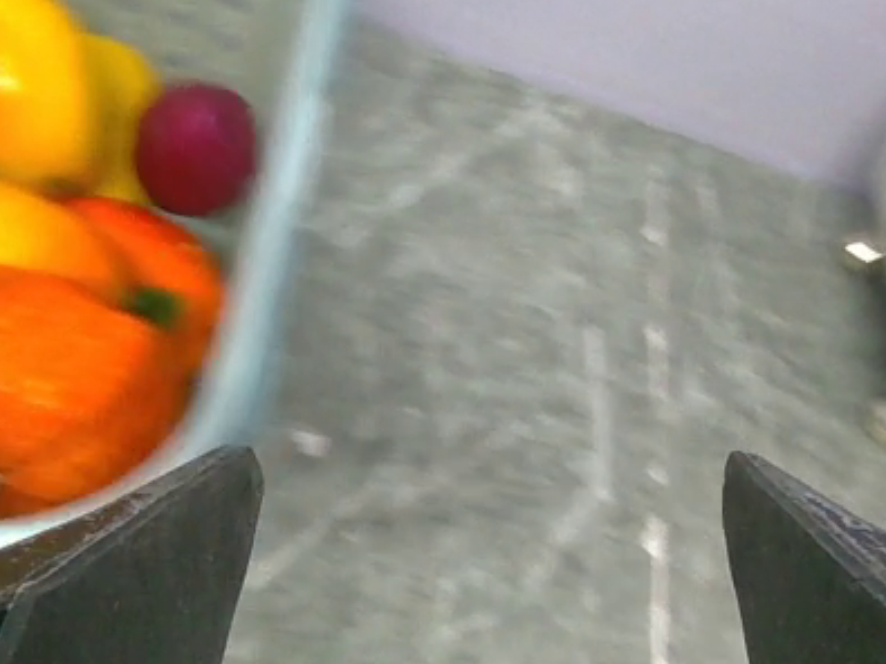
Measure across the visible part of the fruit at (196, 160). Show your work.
True span ≈ 5.3 cm
Endpoints: (196, 84), (196, 216)
Apparent span = 216 - 84 = 132 px
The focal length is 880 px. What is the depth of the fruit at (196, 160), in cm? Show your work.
Distance from the camera = focal length × true span / apparent span = 880 × 5.3 / 132 = 35.3 cm
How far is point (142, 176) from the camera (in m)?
0.35
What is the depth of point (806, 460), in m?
0.51
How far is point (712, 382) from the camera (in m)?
0.50
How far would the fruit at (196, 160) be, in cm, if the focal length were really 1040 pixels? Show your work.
Distance from the camera = focal length × true span / apparent span = 1040 × 5.3 / 132 = 41.8 cm
